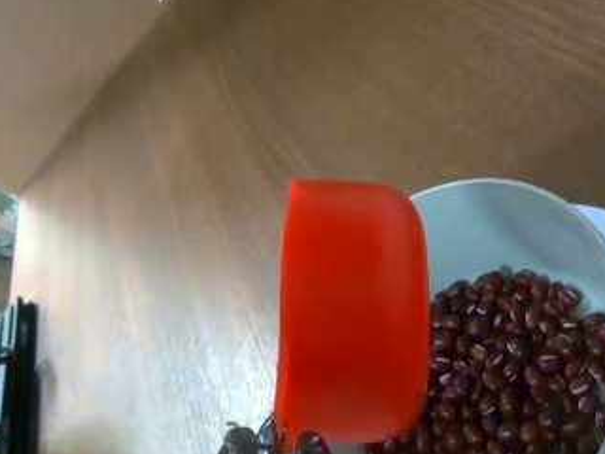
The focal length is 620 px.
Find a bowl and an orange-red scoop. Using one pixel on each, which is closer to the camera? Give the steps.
Bowl: pixel (500, 222), depth: about 20.8 cm
Orange-red scoop: pixel (356, 282), depth: about 10.8 cm
Depths: 10.8 < 20.8
Answer: orange-red scoop
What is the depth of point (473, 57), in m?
0.370
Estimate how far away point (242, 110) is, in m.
0.556
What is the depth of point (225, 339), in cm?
40.7
